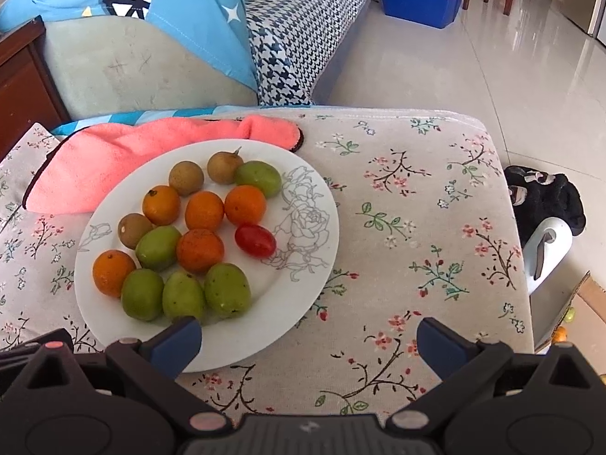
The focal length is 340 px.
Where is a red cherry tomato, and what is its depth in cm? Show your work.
Location: (255, 240)
Opposite edges: (235, 241), (275, 241)
Size in pixels = 275 - 235 = 40 px
Actual size ~ 2.7 cm
Depth = focal length * actual size / size in pixels = 340 * 2.7 / 40 = 23.0 cm
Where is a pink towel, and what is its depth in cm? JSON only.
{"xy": [78, 173], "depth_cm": 28.2}
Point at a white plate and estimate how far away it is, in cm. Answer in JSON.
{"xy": [301, 217], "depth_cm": 24.3}
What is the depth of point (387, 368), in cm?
18.8
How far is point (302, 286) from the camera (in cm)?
20.8
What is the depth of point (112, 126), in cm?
33.7
